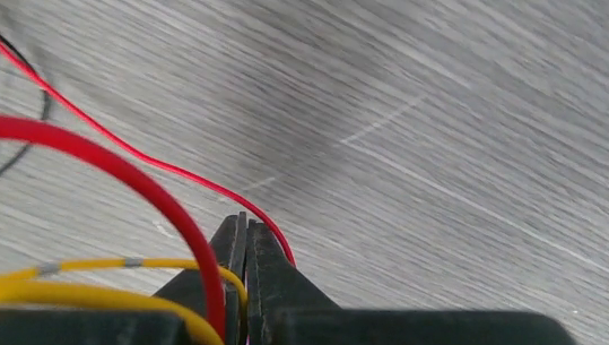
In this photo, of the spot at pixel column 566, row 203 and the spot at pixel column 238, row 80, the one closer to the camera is the spot at pixel column 238, row 80.
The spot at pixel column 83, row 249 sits 16.7 centimetres from the camera.
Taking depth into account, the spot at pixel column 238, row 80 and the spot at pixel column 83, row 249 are 8.4 centimetres apart.
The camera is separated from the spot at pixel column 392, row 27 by 14.3 centimetres.
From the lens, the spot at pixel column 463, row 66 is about 15.0 centimetres away.
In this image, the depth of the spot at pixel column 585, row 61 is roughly 15.3 centimetres.
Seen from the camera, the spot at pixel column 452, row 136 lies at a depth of 16.0 centimetres.
